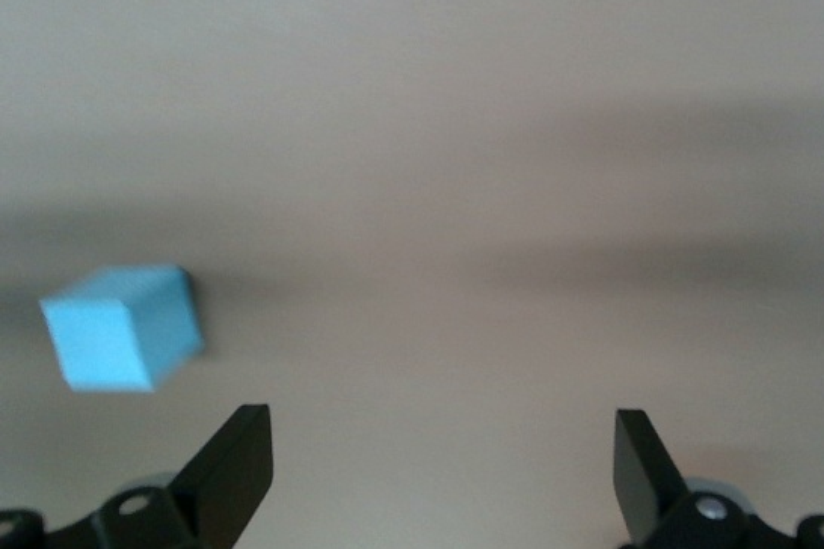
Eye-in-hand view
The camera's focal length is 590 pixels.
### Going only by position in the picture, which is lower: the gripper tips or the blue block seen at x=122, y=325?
the gripper tips

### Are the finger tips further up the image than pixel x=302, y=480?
yes

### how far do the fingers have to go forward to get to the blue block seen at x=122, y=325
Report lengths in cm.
21

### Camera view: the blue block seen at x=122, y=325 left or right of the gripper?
left

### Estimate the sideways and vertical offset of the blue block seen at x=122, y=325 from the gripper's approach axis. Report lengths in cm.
left: 22, then down: 4

